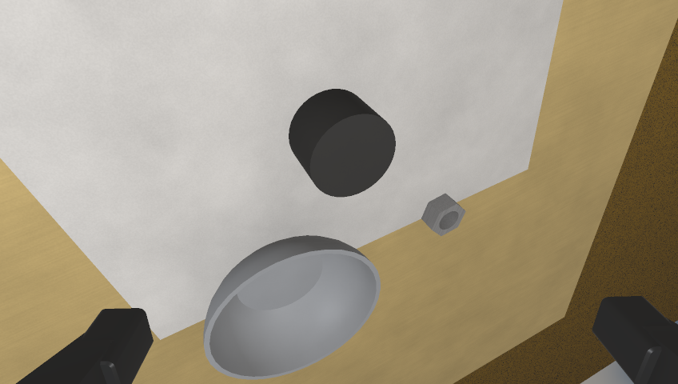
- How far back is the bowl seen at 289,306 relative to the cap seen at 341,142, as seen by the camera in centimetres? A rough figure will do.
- 10 cm.
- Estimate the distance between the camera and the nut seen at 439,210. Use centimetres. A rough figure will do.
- 29 cm.
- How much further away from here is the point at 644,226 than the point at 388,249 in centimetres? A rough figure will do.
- 207 cm.
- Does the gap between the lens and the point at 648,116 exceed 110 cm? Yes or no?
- Yes.
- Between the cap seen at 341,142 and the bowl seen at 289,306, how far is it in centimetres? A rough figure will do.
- 15 cm.
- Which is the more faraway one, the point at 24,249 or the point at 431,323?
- The point at 431,323.
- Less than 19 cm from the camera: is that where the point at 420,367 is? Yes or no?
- No.
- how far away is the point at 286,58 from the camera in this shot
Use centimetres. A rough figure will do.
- 19 cm.
